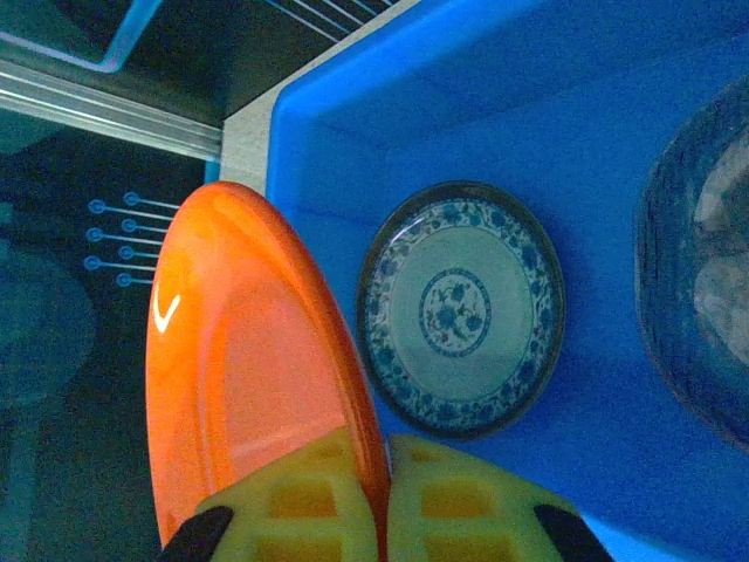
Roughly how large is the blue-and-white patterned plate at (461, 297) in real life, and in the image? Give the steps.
Actual span ≈ 14.6 cm
Opposite edges: (460, 182), (460, 436)
Span in the image = 436 - 182 = 254 px
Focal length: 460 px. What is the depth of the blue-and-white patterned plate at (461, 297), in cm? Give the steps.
Distance from the camera = focal length * actual span / span in the image = 460 * 14.6 / 254 = 26.4 cm
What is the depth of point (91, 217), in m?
0.586
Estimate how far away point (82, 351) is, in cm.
58.0
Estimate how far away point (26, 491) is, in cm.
54.3
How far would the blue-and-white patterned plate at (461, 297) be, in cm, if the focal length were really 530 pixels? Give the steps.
Distance from the camera = focal length * actual span / span in the image = 530 * 14.6 / 254 = 30.5 cm
